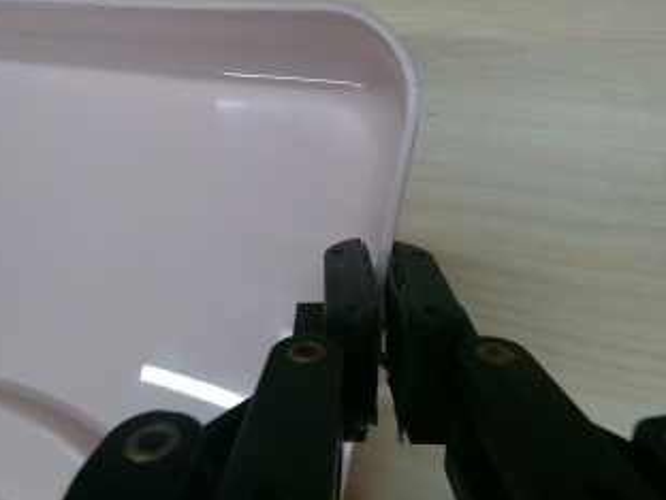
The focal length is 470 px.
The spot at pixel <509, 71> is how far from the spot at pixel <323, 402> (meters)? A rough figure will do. 0.20 meters.
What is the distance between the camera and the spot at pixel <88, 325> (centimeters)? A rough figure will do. 22 centimeters.
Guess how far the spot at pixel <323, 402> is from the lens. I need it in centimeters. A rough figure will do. 6 centimeters.
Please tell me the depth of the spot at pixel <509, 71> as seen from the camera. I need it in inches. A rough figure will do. 8 inches.
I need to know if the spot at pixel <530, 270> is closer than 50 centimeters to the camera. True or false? True.
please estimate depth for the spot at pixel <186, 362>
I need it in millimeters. 206 millimeters.
